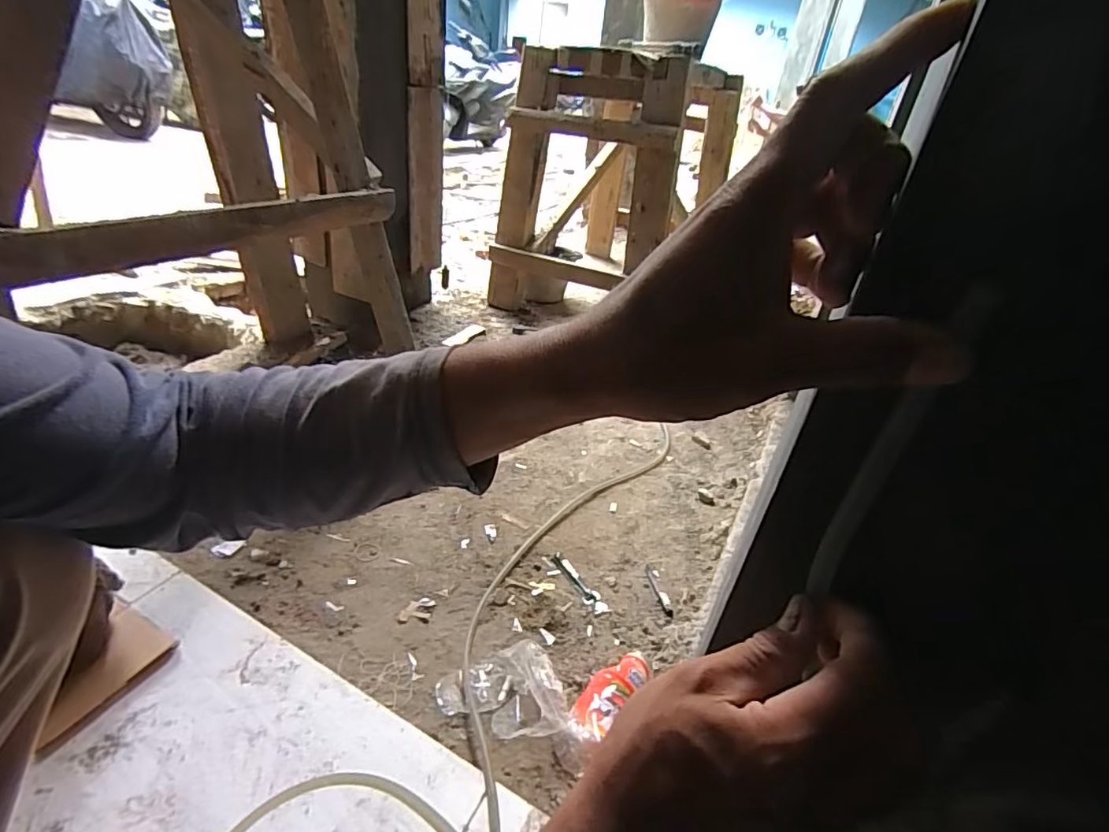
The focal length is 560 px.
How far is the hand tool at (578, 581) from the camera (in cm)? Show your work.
Edge pixels: (554, 554), (596, 602)
Actual span across the view ≈ 10.6 cm
Span in pixels = √((596 − 554)² + (602 − 554)²) = 64 px
Depth = focal length × actual span / span in pixels = 560 × 10.6 / 64 = 92.8 cm
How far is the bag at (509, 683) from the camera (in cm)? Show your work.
Edge pixels: (443, 714), (552, 662)
Actual span across the view ≈ 15.3 cm
Span in pixels = √((552 − 443)² + (714 − 662)²) = 121 px
Depth = focal length × actual span / span in pixels = 560 × 15.3 / 121 = 70.8 cm
